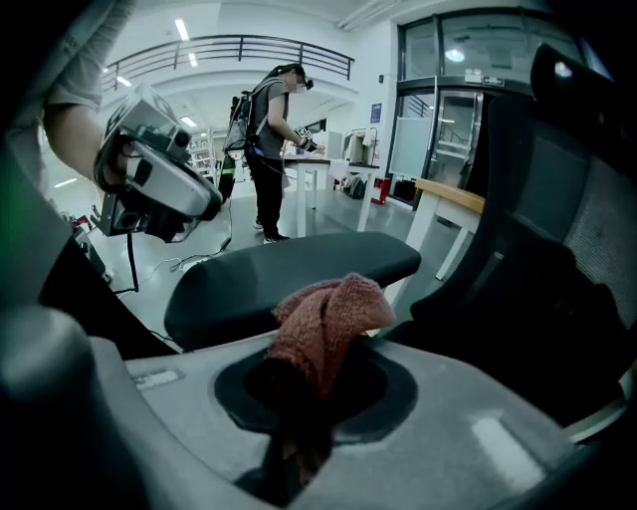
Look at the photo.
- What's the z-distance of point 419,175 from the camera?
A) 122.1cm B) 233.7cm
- B)
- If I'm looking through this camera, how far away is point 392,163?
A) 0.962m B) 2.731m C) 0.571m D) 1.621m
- B)
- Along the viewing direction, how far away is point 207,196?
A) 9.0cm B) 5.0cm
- A)
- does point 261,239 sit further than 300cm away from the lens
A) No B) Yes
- A)
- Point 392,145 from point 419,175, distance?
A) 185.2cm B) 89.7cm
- B)
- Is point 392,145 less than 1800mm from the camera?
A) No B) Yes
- A)
